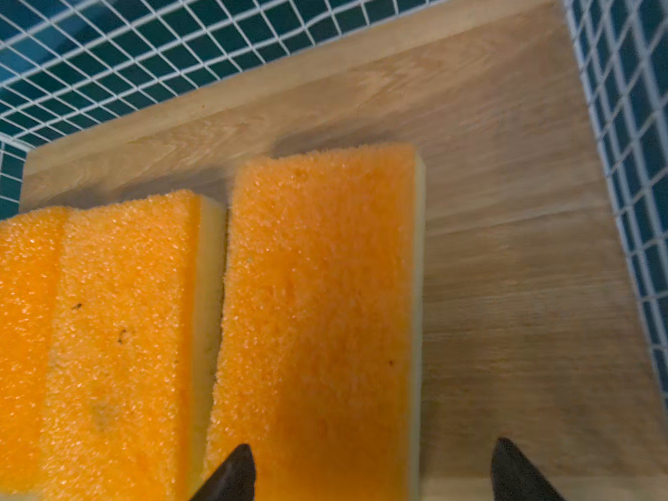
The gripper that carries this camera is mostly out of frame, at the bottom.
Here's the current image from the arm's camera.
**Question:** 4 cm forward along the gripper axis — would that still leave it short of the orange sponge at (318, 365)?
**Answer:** No.

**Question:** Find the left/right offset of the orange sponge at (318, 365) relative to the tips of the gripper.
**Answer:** Left: 1.6 cm.

